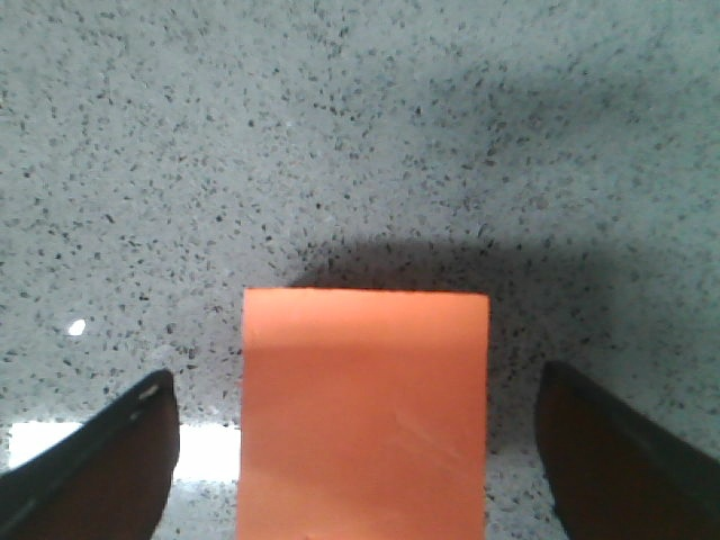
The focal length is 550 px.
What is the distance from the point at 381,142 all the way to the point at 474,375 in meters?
0.098

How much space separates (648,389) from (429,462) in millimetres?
102

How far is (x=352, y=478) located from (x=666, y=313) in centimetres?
12.9

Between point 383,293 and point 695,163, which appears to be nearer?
point 383,293

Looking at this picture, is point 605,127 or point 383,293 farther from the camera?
point 605,127

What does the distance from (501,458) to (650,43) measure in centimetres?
15.7

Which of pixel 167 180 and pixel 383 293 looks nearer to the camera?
pixel 383 293

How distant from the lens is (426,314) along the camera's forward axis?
5.26 inches

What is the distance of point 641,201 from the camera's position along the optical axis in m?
0.196

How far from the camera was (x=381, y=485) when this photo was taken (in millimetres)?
130

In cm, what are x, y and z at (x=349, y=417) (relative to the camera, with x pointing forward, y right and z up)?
(13.1, -0.2, -3.8)

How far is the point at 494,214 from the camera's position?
196mm

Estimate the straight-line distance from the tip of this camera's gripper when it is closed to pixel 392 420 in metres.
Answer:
0.017

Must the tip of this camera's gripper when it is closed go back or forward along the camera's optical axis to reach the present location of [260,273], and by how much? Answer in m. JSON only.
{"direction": "forward", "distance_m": 0.078}

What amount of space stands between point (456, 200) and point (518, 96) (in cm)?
4.4

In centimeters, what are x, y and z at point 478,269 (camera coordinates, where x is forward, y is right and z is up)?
(19.5, 4.3, -0.4)

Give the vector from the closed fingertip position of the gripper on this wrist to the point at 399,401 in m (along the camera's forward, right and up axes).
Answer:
(0.015, 0.007, -0.002)

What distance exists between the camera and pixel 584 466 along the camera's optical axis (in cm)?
9.4

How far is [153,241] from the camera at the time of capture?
0.196 metres

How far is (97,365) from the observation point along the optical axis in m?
0.192

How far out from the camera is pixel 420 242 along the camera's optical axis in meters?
0.195

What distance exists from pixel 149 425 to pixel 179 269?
105mm

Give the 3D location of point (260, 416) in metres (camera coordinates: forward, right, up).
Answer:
(0.131, -0.023, -0.038)

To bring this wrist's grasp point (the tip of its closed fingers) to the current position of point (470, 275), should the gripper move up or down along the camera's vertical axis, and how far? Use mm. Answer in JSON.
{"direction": "up", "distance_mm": 26}

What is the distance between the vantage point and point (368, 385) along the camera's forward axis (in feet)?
0.432
